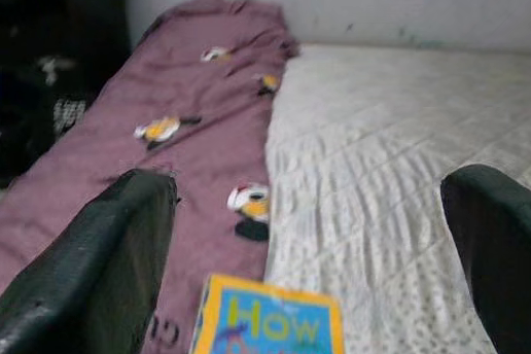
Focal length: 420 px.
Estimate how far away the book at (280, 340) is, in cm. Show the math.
True size ≈ 15.4 cm
Opposite edges: (192, 340), (342, 340)
Size in pixels = 342 - 192 = 150 px
Depth = focal length · true size / size in pixels = 420 · 15.4 / 150 = 43.1 cm
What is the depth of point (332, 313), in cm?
47.0
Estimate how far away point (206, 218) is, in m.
0.588
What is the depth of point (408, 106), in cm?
94.3
